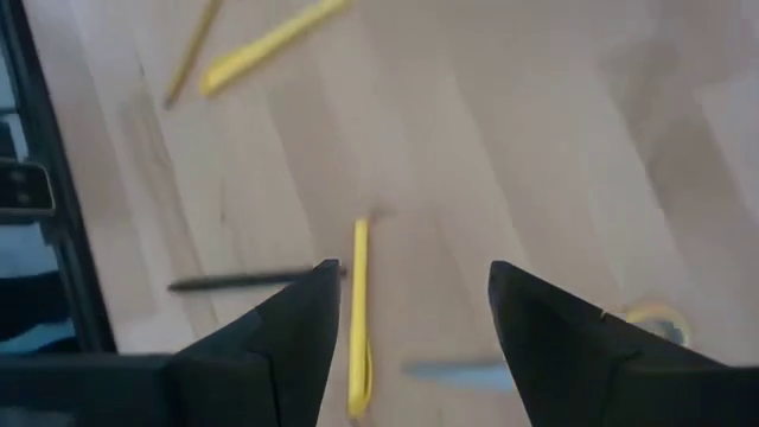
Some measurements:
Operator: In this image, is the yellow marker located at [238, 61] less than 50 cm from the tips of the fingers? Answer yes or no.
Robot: yes
